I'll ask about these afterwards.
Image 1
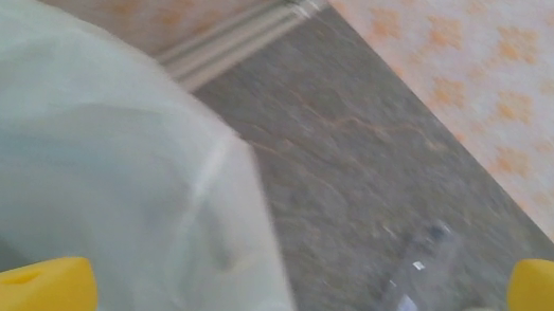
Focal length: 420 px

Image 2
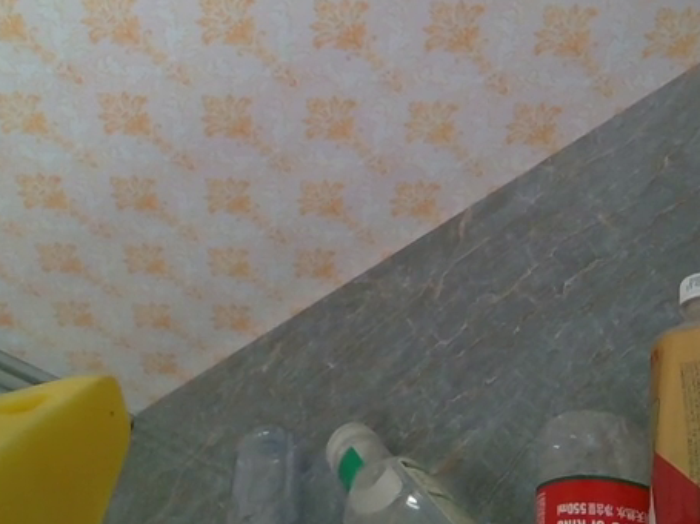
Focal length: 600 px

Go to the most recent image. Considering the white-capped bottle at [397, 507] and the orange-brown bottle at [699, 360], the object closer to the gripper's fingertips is the orange-brown bottle.
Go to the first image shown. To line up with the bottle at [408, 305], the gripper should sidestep right.
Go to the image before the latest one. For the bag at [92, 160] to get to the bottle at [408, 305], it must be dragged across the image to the right.
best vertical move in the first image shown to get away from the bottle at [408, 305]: up
